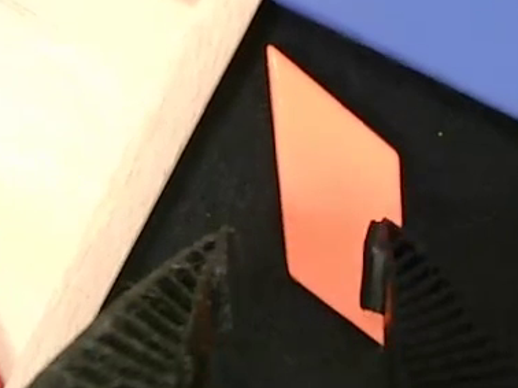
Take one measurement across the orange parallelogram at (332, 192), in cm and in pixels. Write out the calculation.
Real size ≈ 2.7 cm
Edge pixels: (279, 198), (400, 186)
Apparent size = √((400 - 279)² + (198 - 186)²) = 122 px
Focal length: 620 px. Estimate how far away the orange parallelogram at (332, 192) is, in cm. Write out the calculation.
Depth = focal length · real size / apparent size = 620 · 2.7 / 122 = 13.7 cm
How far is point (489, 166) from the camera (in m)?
0.142
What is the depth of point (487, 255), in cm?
14.7
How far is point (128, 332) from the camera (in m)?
0.097
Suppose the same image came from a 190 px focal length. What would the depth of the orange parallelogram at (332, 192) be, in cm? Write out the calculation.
Depth = focal length · real size / apparent size = 190 · 2.7 / 122 = 4.2 cm
